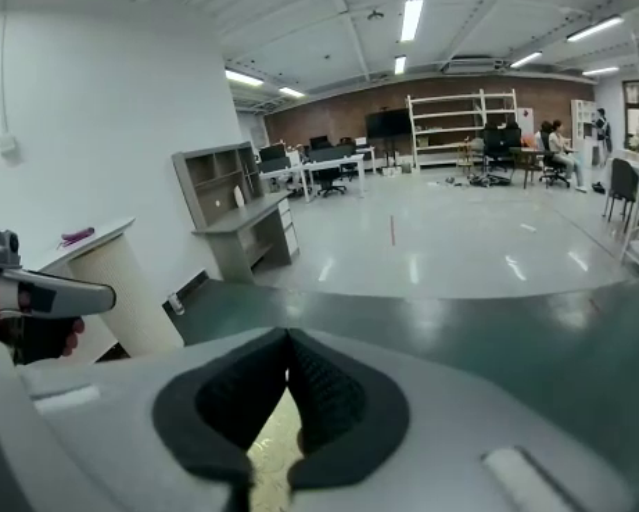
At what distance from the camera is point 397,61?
299.8 cm

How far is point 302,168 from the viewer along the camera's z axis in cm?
380.3

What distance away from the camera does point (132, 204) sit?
988 millimetres

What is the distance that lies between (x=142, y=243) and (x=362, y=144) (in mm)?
5975

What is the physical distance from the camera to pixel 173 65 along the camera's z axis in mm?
1017

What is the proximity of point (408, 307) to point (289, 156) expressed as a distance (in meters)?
3.71

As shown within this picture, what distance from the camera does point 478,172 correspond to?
4054 millimetres

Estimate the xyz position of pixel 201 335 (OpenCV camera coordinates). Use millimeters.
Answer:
(-668, 482, 1087)

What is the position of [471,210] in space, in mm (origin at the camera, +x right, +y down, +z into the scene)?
(2154, -571, 2622)

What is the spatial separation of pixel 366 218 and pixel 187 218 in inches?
92.71

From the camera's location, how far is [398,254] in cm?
206.7

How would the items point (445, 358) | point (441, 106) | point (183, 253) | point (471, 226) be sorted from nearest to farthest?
point (445, 358) → point (183, 253) → point (471, 226) → point (441, 106)

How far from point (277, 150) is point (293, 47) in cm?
195.3

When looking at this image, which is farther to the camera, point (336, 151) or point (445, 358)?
point (336, 151)

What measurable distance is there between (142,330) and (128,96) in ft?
4.81

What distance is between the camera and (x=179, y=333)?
43.45 inches

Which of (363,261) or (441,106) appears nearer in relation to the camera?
(363,261)

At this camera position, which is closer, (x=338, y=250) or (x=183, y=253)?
(x=183, y=253)

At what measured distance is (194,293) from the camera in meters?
1.45

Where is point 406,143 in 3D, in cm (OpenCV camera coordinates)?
(257.0, -308.9, 530.1)

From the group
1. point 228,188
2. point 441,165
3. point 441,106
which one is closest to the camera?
point 228,188

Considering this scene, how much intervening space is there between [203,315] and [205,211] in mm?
859

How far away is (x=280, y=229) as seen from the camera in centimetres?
201.1
